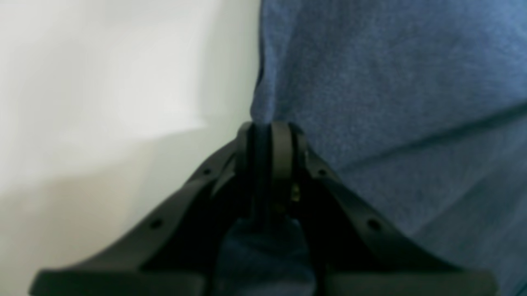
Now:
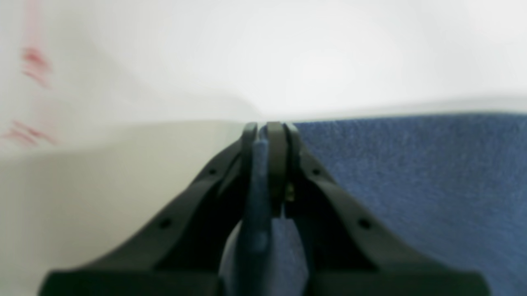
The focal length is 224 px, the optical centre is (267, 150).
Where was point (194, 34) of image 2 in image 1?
out of view
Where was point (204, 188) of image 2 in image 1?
on the gripper
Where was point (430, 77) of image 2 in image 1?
out of view
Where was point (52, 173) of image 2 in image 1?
out of view
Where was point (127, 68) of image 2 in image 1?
out of view
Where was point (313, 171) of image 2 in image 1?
on the gripper
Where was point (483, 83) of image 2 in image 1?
out of view
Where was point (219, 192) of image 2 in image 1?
on the gripper
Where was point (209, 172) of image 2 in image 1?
on the gripper
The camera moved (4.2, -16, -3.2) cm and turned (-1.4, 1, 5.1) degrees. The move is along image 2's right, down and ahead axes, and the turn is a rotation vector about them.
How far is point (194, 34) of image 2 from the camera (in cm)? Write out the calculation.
Match in image 1: out of view, so can't triangulate
Depth ≈ 13.2 cm
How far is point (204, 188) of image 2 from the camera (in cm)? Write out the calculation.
Match in image 1: it moves with the camera, so can't triangulate
Depth ≈ 7.7 cm
